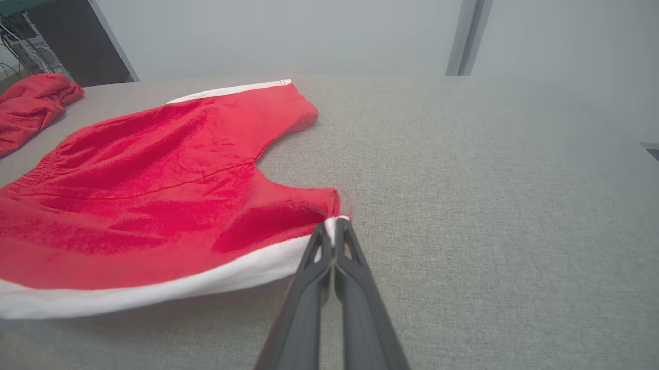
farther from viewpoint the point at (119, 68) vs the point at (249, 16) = point at (119, 68)
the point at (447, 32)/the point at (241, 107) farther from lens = point at (447, 32)
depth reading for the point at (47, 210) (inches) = 8.4
